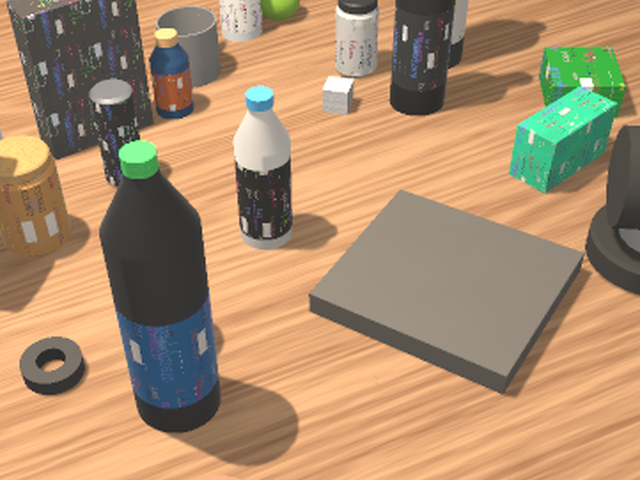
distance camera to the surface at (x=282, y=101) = 1362 millimeters.
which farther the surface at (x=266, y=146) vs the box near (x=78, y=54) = The box near (x=78, y=54).
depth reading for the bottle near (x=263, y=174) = 1049 millimeters.
